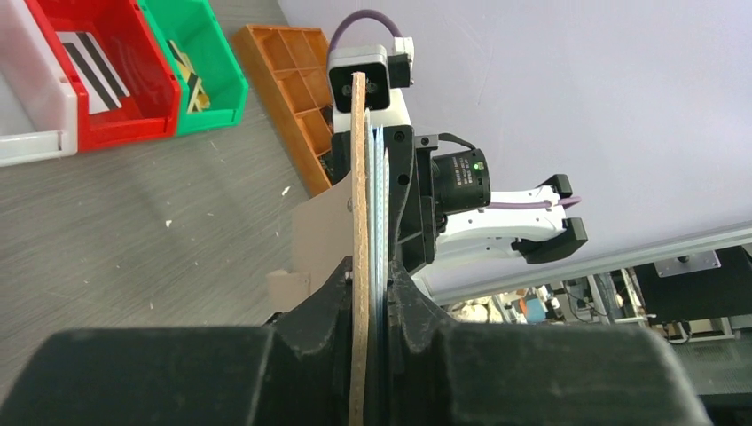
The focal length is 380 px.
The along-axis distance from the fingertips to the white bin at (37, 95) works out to 25 cm.
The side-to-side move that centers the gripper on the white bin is 33 cm to the left.
